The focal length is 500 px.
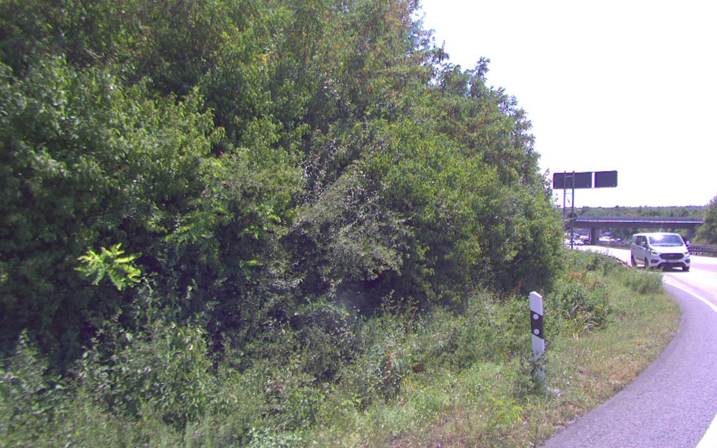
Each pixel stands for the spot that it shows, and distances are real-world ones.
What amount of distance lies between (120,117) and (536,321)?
728 centimetres

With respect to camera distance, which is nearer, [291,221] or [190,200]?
[190,200]

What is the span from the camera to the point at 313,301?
6101mm

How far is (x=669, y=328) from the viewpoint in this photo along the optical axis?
9229 millimetres

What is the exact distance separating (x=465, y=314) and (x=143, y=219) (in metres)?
5.88

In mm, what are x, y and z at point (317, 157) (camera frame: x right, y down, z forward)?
(-710, -1089, 8495)

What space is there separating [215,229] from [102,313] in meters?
1.88

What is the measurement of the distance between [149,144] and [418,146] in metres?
5.33

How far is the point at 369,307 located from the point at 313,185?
2039 mm

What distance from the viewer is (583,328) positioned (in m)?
10.8

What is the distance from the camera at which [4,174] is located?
15.8 ft

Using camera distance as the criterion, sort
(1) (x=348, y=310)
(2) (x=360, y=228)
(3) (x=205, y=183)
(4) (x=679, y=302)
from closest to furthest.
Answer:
1. (3) (x=205, y=183)
2. (2) (x=360, y=228)
3. (1) (x=348, y=310)
4. (4) (x=679, y=302)

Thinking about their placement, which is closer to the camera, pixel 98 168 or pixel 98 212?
pixel 98 212

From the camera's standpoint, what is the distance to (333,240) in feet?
22.3

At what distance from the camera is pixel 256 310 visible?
20.8 feet

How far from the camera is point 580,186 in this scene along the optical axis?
105 feet

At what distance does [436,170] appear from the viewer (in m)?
9.91

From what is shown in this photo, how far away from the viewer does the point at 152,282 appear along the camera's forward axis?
5336 millimetres

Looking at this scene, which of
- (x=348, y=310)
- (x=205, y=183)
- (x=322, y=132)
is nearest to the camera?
(x=205, y=183)

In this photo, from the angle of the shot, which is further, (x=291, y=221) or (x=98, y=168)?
(x=291, y=221)

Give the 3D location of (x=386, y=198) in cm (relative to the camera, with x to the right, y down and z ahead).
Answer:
(45, -41, 832)

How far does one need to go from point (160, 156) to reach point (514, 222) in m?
8.78

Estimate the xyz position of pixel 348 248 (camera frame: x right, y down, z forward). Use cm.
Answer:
(-14, 31, 671)
